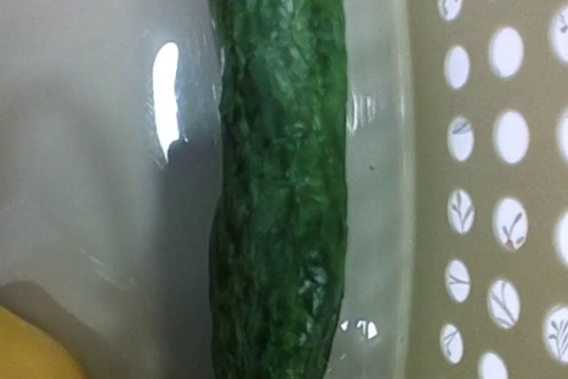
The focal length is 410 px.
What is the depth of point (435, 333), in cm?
9.1
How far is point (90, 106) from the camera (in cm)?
8.7
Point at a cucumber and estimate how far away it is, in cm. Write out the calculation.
Location: (277, 250)
Endpoints: (212, 232), (347, 229)
Span in pixels = √((347 − 212)² + (232 − 229)²) = 135 px
True span ≈ 2.5 cm
Depth = focal length × true span ÷ span in pixels = 410 × 2.5 ÷ 135 = 7.6 cm
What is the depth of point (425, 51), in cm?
8.5
